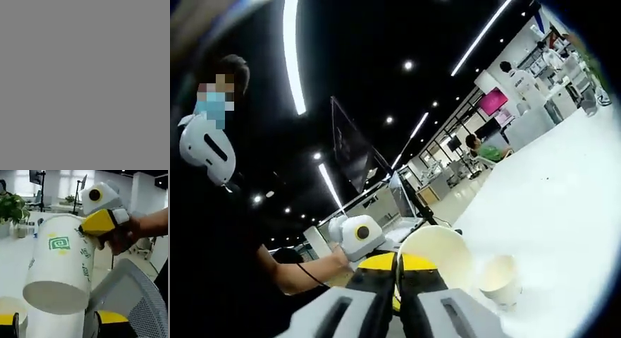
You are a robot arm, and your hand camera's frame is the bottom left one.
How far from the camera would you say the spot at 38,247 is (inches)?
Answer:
approximately 4.3 in
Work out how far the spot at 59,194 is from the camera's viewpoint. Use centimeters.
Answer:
approximately 498.2 cm
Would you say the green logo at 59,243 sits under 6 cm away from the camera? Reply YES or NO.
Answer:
NO
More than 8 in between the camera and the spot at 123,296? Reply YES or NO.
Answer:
YES
